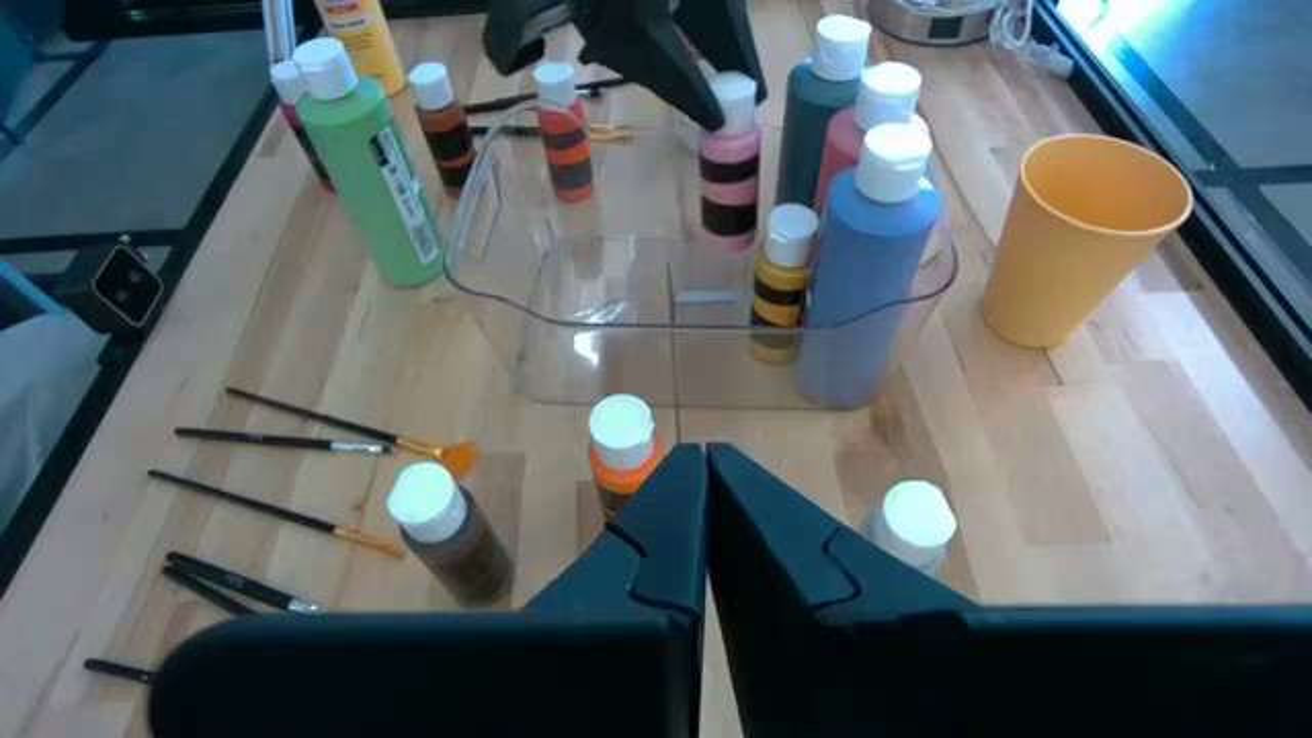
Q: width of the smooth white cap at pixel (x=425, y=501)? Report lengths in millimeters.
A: 31 mm
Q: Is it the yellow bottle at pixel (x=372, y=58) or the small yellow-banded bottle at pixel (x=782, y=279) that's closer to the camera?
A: the small yellow-banded bottle
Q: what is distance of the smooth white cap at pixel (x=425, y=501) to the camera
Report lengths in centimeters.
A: 26.2 cm
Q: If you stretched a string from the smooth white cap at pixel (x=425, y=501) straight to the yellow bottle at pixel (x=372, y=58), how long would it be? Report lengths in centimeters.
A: 50.0 cm
